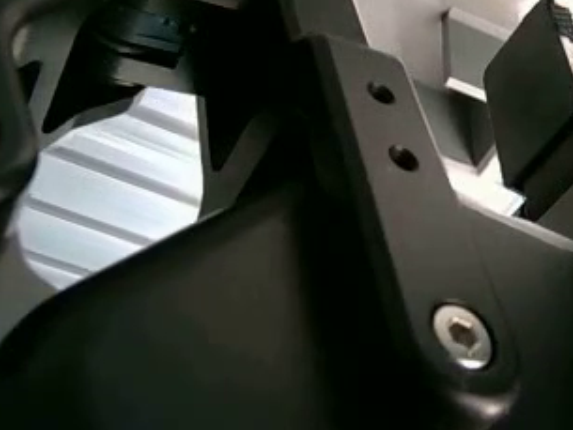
Question: Say the depth of the spot at pixel column 79, row 261. (in centimeters) Roughly is fine. Say it as you would aloud.
Answer: forty centimetres

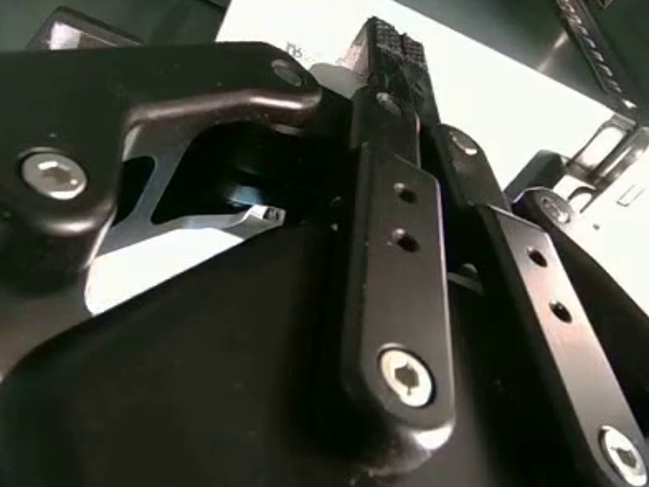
Question: Say the depth of the spot at pixel column 542, row 91. (in centimeters) Roughly is fine. Say it as you would aloud.
Answer: twenty-one centimetres

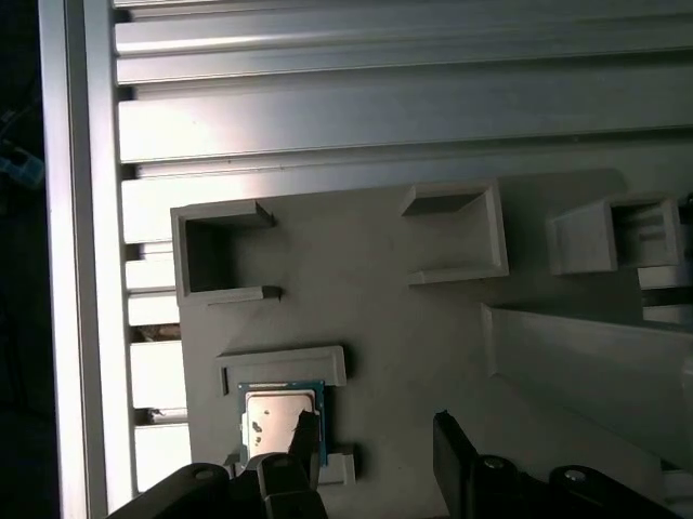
Question: Say the depth of the spot at pixel column 637, row 146. (in centimeters) Roughly is fine. Say it as you would aloud.
Answer: twenty-one centimetres

